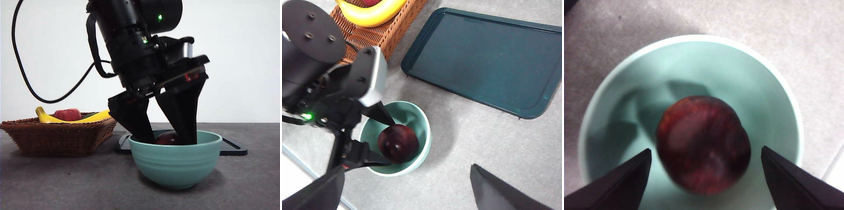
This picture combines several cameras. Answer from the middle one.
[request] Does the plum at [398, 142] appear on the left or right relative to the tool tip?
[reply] left
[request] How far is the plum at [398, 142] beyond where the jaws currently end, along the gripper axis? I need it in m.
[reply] 0.187 m
